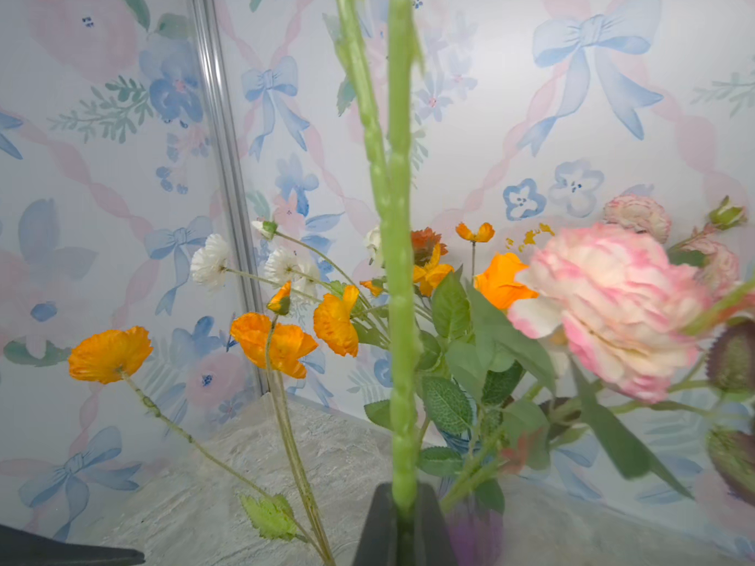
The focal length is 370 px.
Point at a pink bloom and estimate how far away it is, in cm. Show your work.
Position in the image: (623, 300)
Opposite edges: (580, 361), (652, 238)
Size in pixels = √((652 − 580)² + (361 − 238)²) = 143 px
Real size ≈ 5.4 cm
Distance from the camera = focal length × real size / size in pixels = 370 × 5.4 / 143 = 14.0 cm
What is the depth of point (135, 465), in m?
0.718
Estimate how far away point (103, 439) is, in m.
0.661
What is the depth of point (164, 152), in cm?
68.7
